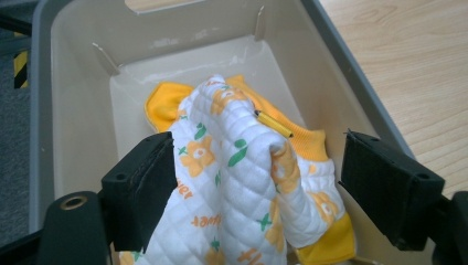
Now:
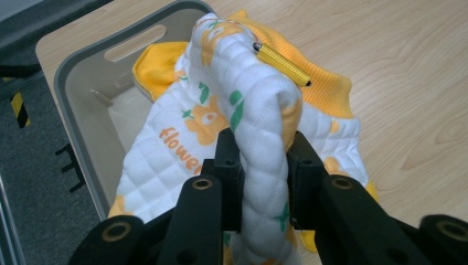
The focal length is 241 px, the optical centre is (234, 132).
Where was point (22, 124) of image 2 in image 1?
[18, 85]
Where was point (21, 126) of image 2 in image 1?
[16, 86]
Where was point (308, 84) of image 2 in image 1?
moved
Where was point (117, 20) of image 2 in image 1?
out of view
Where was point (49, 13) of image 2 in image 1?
out of view
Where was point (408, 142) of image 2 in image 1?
out of view
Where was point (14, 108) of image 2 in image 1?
[15, 67]
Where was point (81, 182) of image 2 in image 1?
hidden
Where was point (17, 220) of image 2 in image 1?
out of view
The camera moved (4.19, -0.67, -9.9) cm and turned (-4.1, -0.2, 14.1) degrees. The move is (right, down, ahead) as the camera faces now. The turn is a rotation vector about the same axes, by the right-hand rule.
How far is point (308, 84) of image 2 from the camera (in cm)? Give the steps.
Match in image 1: it moved, so can't triangulate
Depth by eye ≈ 11.8 cm
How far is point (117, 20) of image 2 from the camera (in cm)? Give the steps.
Match in image 1: out of view, so can't triangulate
Depth by eye ≈ 39.9 cm
